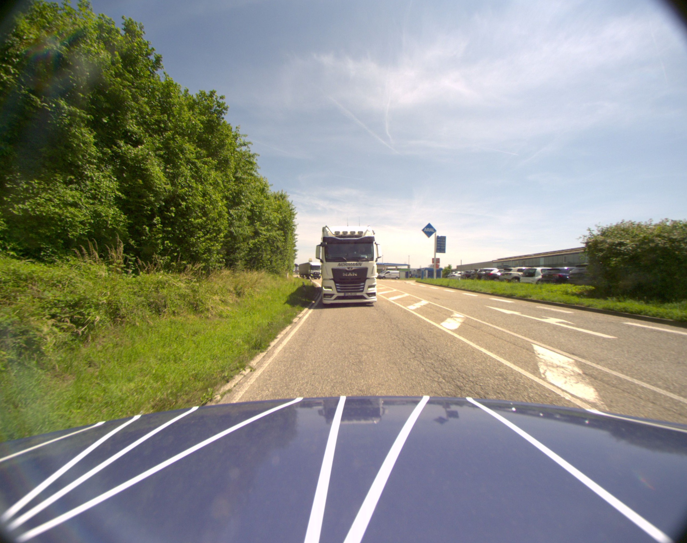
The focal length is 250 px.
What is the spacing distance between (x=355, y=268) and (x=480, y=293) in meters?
9.38

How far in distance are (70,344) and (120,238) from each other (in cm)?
329

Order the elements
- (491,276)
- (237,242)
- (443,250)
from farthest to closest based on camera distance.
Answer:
(443,250) → (491,276) → (237,242)

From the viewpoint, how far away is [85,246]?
19.7 feet

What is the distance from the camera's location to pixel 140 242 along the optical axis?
6671 mm

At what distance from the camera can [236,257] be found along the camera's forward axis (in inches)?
540

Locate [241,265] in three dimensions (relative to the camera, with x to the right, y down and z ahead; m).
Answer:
(-5.68, -0.35, 13.76)

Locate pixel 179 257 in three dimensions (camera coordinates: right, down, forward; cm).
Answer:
(-519, -43, 780)

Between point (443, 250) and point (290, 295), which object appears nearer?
point (290, 295)

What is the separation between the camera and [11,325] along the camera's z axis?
3.44 meters

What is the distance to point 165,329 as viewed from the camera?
5.79 meters

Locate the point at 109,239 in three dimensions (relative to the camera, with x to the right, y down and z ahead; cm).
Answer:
(-598, -82, 631)

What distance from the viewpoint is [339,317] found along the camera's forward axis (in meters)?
9.08

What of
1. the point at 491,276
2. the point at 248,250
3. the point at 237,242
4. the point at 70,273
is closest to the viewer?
the point at 70,273

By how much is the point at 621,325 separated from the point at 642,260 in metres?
3.88

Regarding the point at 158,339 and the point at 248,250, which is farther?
the point at 248,250

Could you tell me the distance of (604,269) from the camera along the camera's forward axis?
10.8 meters

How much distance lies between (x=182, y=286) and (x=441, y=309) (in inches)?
385

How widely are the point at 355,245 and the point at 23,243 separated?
10019mm

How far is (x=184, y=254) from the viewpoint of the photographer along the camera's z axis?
8091mm

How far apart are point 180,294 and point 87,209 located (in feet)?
9.35

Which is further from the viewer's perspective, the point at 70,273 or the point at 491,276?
the point at 491,276

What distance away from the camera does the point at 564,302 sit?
1008 centimetres
